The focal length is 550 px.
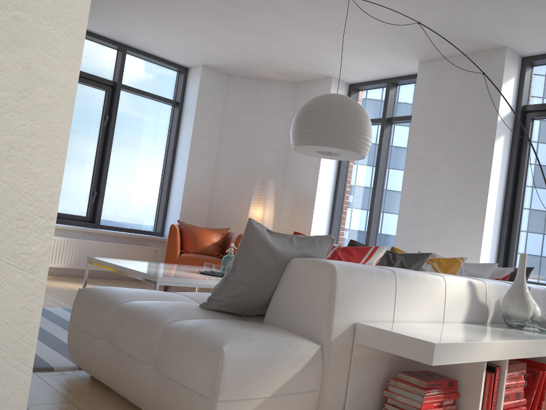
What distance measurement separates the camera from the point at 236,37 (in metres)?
6.25

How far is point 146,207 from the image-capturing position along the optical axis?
7.50 m

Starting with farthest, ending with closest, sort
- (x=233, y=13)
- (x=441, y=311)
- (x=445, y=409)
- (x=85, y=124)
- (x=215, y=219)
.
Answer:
(x=215, y=219)
(x=85, y=124)
(x=233, y=13)
(x=441, y=311)
(x=445, y=409)

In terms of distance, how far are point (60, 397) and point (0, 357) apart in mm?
2212

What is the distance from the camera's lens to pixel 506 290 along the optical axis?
3.12 metres

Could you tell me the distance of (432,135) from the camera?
5967mm

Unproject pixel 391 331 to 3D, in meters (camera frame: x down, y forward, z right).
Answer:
(0.48, 2.08, 0.45)

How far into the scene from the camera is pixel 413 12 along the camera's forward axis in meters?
5.02

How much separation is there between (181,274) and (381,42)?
11.3ft

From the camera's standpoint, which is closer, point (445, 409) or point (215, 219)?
point (445, 409)

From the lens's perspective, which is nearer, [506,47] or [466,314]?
[466,314]

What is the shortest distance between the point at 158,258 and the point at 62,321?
356 centimetres

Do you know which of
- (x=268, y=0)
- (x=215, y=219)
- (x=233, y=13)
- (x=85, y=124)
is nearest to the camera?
(x=268, y=0)

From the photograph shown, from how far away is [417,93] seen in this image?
6.19 metres

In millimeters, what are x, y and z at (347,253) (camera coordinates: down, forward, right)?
(239, 2684, 363)

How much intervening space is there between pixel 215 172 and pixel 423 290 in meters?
5.40

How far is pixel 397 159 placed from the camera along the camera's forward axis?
22.4 ft

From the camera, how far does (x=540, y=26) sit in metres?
4.96

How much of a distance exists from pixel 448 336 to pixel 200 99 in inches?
232

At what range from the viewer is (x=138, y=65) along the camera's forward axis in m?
7.32

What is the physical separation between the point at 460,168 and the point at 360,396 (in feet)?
12.9

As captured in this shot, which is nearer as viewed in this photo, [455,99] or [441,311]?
[441,311]

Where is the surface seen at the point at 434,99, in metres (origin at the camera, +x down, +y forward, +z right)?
(-1.14, 6.02, 1.76)
